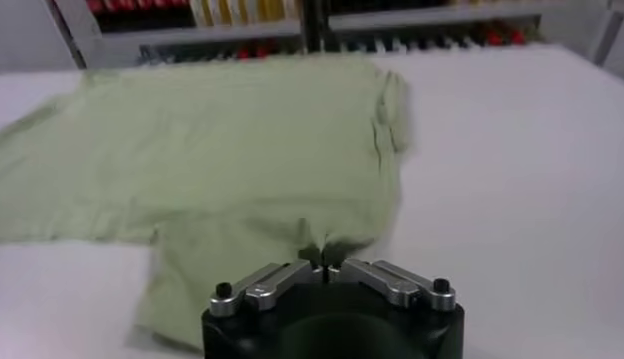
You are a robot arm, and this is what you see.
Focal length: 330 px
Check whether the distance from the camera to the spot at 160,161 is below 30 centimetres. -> Nope
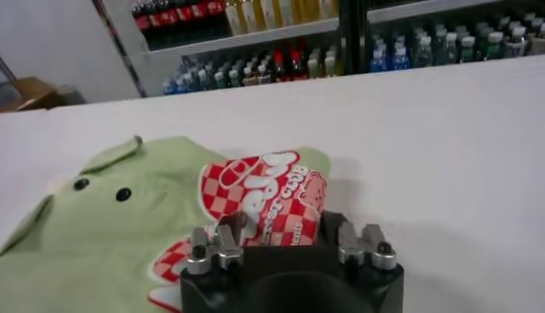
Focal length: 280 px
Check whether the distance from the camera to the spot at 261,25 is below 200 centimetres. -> Yep
